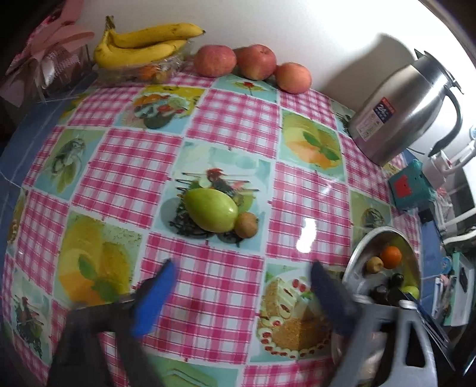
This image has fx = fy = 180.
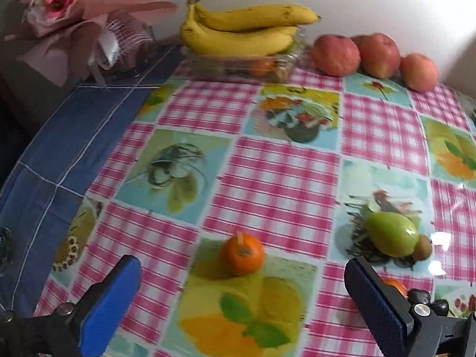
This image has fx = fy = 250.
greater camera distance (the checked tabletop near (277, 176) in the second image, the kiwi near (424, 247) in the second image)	The checked tabletop
